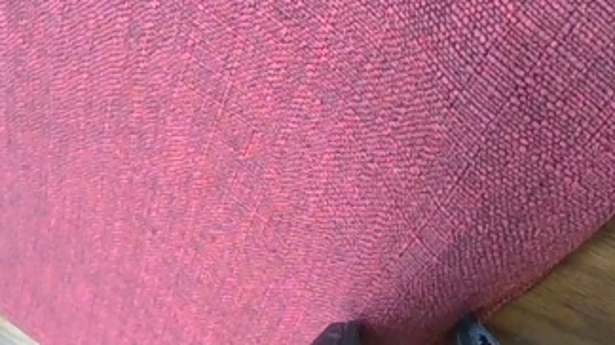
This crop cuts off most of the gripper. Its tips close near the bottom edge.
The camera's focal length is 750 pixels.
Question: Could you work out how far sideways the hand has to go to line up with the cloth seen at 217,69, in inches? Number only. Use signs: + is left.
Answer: 1.4

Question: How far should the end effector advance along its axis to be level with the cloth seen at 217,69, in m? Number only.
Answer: 0.038

